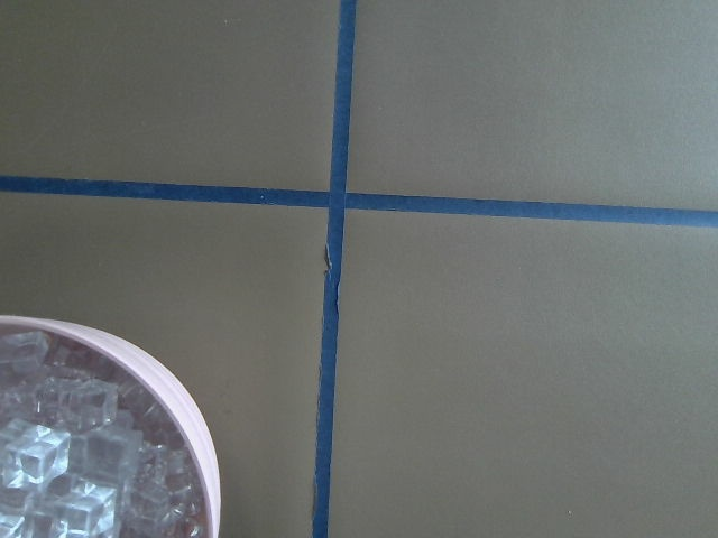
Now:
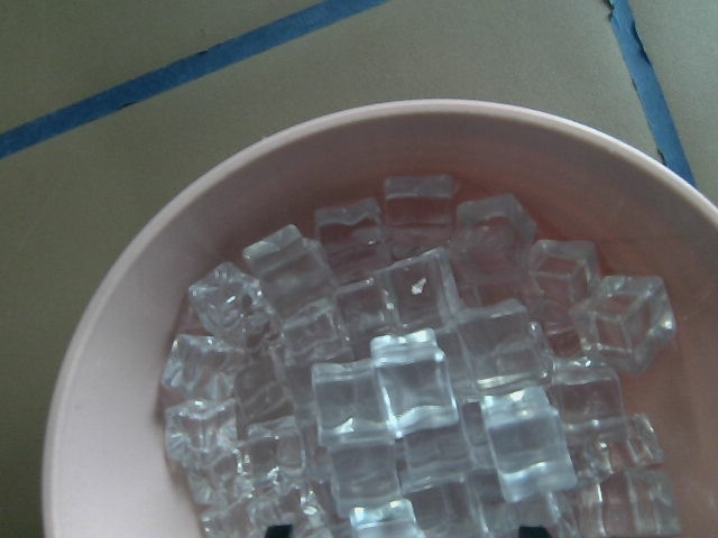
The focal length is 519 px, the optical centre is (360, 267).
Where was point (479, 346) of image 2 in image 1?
[101, 452]
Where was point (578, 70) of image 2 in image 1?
[291, 296]
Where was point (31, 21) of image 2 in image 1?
out of view
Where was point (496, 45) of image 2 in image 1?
[248, 259]
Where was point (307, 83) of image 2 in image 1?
[122, 229]
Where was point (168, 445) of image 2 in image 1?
out of view
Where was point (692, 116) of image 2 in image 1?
[349, 355]
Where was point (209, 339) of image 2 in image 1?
out of view
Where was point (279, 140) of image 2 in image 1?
out of view
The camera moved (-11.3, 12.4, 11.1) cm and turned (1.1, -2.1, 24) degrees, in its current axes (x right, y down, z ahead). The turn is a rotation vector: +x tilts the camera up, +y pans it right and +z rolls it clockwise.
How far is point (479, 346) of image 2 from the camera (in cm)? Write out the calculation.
Match in image 1: (101, 452)
Lens distortion: small
With the camera's turn undone = (101, 452) rotated by (-1.1, 2.1, -24) degrees = (220, 546)
Shift in x = 220 − 479 = -259 px
Pixels from centre = 220 − 360 = -140 px
Depth = (focal length × move right − pixels from centre × move ahead) ÷ shift = (519 × (-11.3) − (-140) × 11.1) ÷ (-259) = (-5864.7 − (-1554)) ÷ (-259) = -4310.7 ÷ (-259) = 16.6 cm
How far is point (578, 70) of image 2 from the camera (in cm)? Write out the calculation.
Match in image 1: (291, 296)
Lens distortion: small
With the camera's turn undone = (291, 296) rotated by (-1.1, 2.1, -24) degrees = (329, 327)
Shift in y = 327 − 70 = 257 px
Pixels from centre = 327 − 267 = 60 px
Depth = (focal length × move down − pixels from centre × move ahead) ÷ shift = (519 × 12.4 − 60 × 11.1) ÷ 257 = (6435.6 − 666) ÷ 257 = 5769.6 ÷ 257 = 22.4 cm
